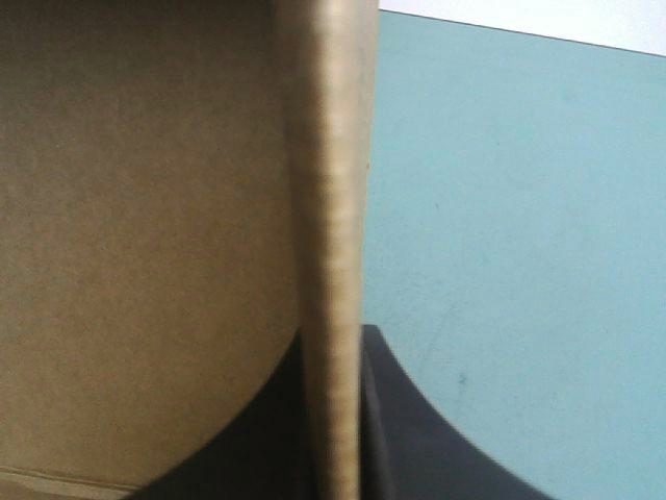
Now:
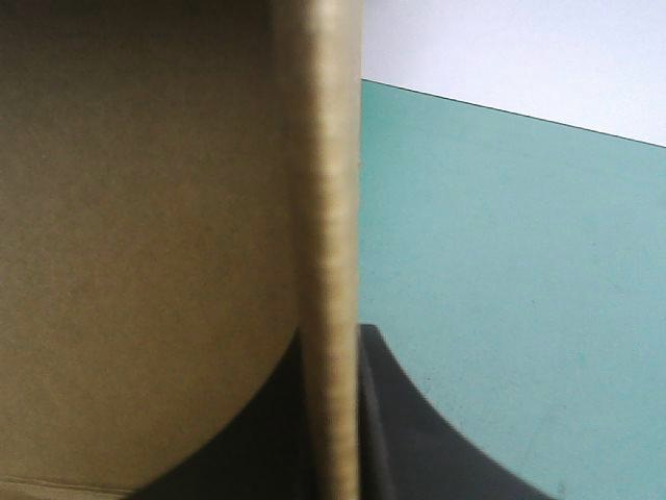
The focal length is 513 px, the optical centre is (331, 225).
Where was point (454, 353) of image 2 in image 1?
[363, 260]
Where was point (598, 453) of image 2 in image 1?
[502, 341]
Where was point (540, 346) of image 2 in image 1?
[448, 246]
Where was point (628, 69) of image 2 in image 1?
out of view
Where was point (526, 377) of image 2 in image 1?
[433, 277]
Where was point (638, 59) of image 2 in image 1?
out of view
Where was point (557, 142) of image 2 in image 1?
[468, 44]
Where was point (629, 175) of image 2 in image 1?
[539, 73]
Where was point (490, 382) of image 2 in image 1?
[399, 285]
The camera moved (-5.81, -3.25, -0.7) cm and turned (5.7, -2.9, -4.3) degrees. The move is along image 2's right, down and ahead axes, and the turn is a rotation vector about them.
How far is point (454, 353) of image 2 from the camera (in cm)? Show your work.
In image 1: (363, 260)
Lens distortion: small
With the camera's turn undone = (363, 260) rotated by (-5.7, 2.9, 4.3) degrees = (385, 315)
Disparity in x = 385 - 454 = -69 px
Pixels from centre = 385 - 331 = 54 px
Depth = (focal length · move right - pixels from centre · move ahead) / disparity = (513 · (-5.81) - 54 · (-0.7)) / (-69) = (-2980.53 - (-37.8)) / (-69) = -2942.73 / (-69) = 42.6 cm
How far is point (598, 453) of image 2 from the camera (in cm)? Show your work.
In image 1: (502, 341)
Lens distortion: small
With the camera's turn undone = (502, 341) rotated by (-5.7, 2.9, 4.3) degrees = (525, 413)
Disparity in x = 525 - 598 = -73 px
Pixels from centre = 525 - 331 = 194 px
Depth = (focal length · move right - pixels from centre · move ahead) / disparity = (513 · (-5.81) - 194 · (-0.7)) / (-73) = (-2980.53 - (-135.8)) / (-73) = -2844.73 / (-73) = 39.0 cm
